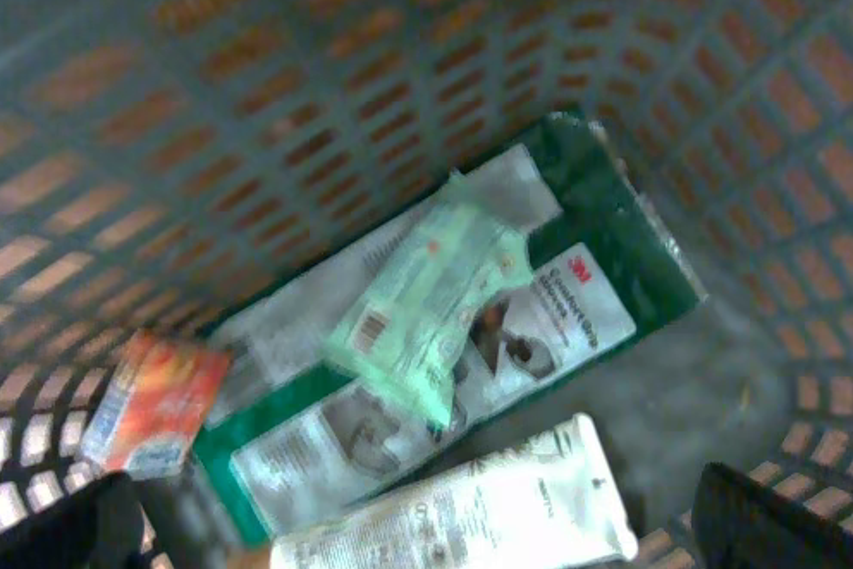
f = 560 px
how much up/down does the arm need to go, in the tool frame, to face the white tube at (454, 518) straight on
[A] up: 16.3 cm [B] down: 16.3 cm
Answer: B
Tell me the sideways offset of the pale green pack at (429, 301) relative to the end effector.
Answer: right: 0.4 cm
Which way is the white tube at (454, 518) from the fingertips, left or right, and how far?
Answer: right: 1.8 cm
How much do the fingers need to go left or right to get in line with the small orange packet at (152, 401)?
[A] left: 13.7 cm [B] right: 13.7 cm
Answer: A
how far ahead of the gripper tips is the pale green pack at (429, 301) along its axis
[A] 31.6 cm [B] 52.4 cm [C] 19.0 cm
Answer: C
How much further along its pointing direction must the tool tip go to reach the level of the dark green flat packet at (625, 265)?
[A] 15.4 cm [B] 10.3 cm [C] 23.1 cm
Answer: C
